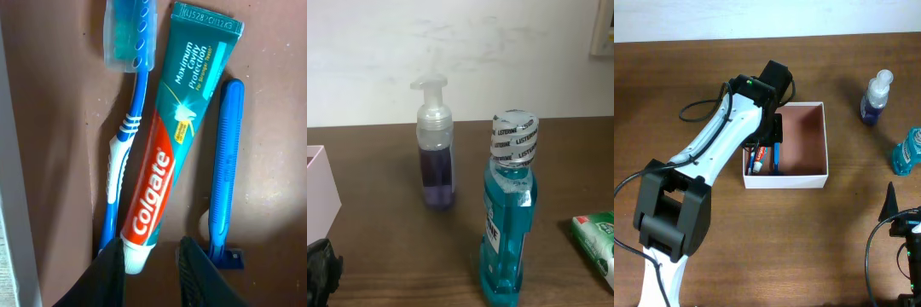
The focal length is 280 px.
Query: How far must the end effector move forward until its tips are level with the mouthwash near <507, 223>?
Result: around 3.4 inches
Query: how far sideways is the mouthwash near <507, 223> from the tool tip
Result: right: 1.1 inches
